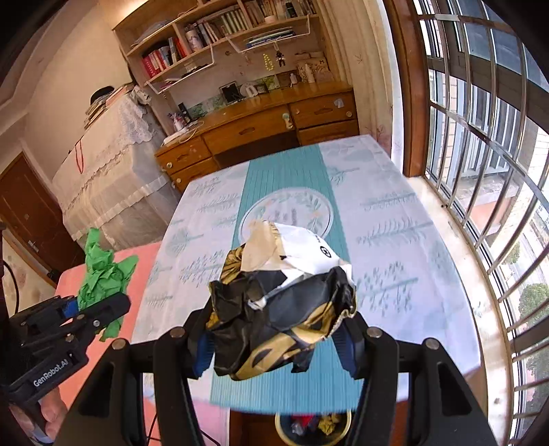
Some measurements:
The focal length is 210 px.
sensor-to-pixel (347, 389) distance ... 20.9 centimeters.
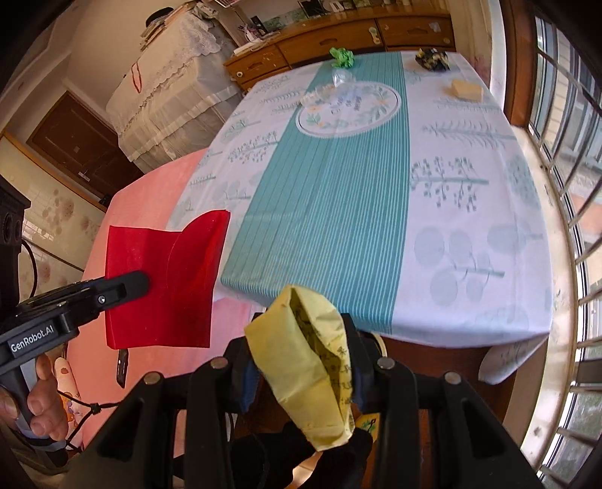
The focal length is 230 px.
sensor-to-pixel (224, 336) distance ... 54.1 centimeters.
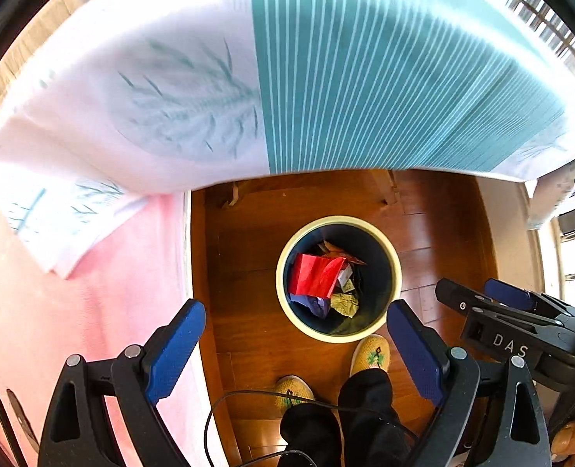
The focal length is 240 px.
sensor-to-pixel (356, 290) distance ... 57.0 centimeters.
